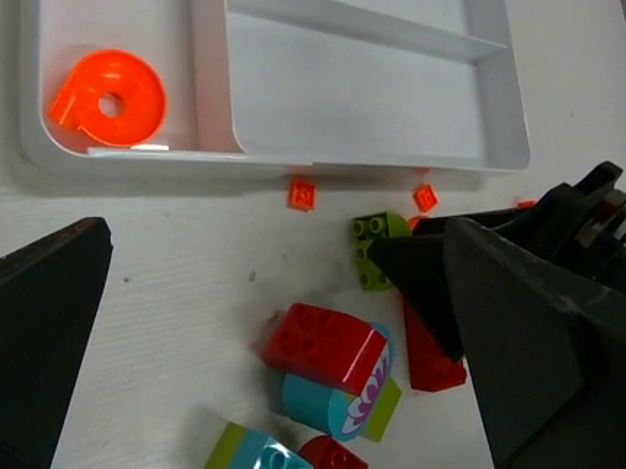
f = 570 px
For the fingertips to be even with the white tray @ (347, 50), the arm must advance 22.4 cm.
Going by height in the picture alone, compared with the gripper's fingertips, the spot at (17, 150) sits higher.
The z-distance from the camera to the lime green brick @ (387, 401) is 31.0 cm.
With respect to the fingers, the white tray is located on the right.
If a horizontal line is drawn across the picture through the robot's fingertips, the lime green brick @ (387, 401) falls below it.
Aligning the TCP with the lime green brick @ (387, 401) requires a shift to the right.
